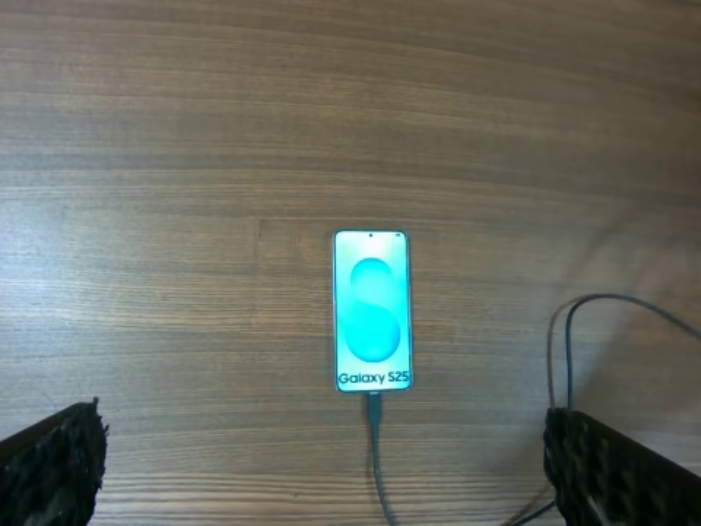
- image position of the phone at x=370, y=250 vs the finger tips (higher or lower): Higher
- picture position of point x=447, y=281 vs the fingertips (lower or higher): Higher
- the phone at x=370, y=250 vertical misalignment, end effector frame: Down: 10.9 cm
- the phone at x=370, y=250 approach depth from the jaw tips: 32.7 cm
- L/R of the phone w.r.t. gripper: Right
